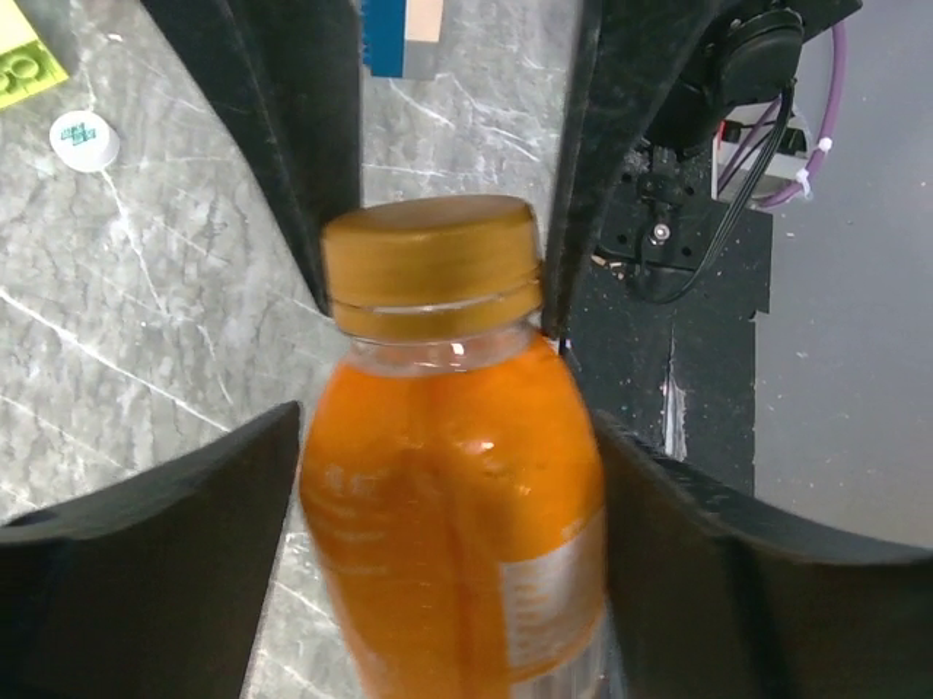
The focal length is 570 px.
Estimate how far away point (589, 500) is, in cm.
10.5
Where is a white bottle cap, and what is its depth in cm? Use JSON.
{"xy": [82, 139], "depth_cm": 30.0}
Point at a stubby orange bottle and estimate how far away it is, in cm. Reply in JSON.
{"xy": [452, 474], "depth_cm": 9.4}
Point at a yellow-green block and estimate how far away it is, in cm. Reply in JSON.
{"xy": [31, 69], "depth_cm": 30.3}
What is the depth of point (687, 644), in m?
0.080
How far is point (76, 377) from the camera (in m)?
0.285
